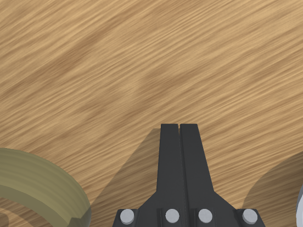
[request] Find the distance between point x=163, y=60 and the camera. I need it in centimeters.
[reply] Maybe 10.5 centimeters.
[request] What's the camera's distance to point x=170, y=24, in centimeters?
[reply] It's 9.8 centimeters away.
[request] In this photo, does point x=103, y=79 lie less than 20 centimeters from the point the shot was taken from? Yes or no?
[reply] yes
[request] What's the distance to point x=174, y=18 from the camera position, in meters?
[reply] I'd say 0.096 meters.
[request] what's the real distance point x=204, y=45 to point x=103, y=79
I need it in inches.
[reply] roughly 1.9 inches
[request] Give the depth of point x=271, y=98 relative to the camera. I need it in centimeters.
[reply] About 11.1 centimeters from the camera.
